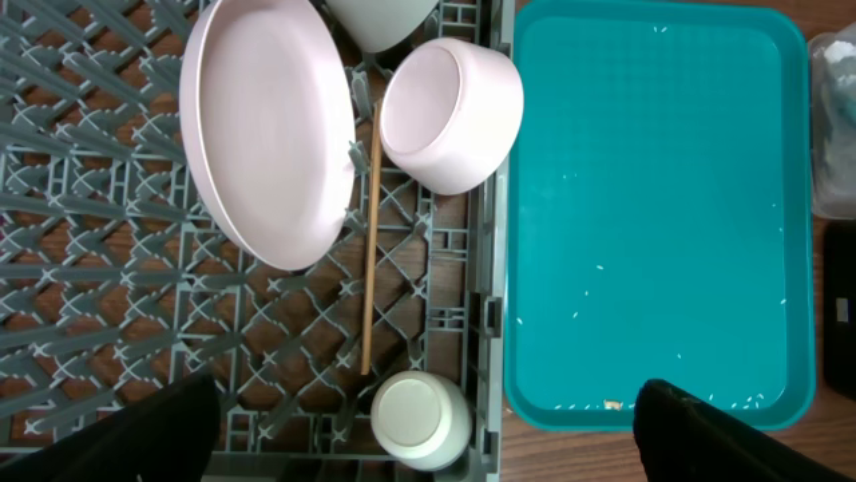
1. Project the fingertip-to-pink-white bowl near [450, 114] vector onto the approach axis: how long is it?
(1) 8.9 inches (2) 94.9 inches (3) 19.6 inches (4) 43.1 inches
(1)
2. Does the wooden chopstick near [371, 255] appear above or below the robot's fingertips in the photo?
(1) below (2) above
(2)
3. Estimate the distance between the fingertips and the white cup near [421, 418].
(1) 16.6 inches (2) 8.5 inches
(2)
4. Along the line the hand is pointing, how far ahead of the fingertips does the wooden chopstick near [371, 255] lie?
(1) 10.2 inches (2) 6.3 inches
(1)
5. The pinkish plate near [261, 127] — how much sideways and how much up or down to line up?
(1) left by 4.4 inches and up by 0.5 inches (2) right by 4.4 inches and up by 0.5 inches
(1)
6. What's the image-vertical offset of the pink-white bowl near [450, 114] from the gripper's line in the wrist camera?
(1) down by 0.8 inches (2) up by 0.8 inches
(2)
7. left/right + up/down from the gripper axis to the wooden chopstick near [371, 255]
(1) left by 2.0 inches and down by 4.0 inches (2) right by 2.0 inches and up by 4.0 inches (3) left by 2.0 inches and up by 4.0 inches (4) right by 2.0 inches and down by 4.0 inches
(1)
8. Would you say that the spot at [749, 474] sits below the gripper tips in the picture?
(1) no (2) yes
(2)
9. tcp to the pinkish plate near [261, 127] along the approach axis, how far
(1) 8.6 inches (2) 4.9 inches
(1)
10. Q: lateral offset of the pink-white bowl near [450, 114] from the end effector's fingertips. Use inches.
Right by 0.5 inches.
